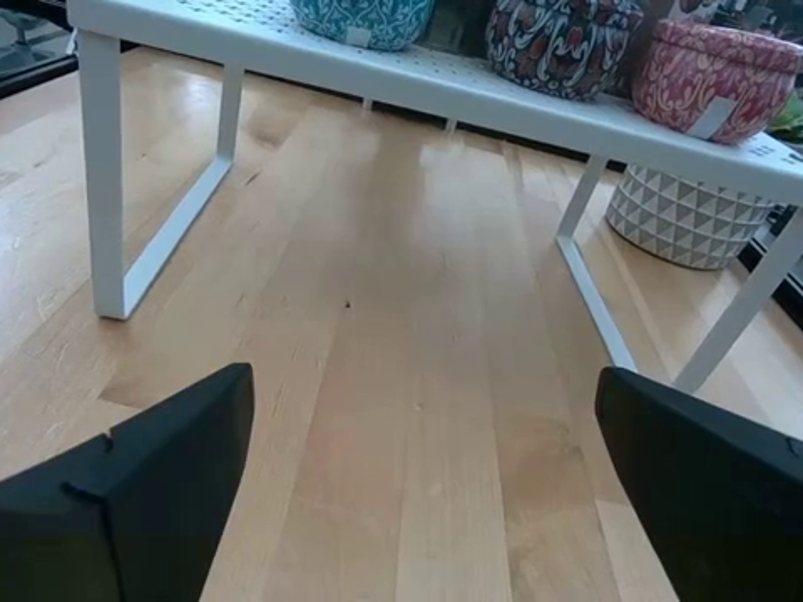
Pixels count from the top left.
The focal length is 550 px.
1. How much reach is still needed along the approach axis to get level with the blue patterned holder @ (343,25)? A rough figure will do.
Around 14 centimeters forward.
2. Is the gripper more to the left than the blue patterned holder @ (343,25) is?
Nope
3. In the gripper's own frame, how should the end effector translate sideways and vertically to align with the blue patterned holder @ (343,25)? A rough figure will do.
You'd move 2 centimeters left and 8 centimeters up.
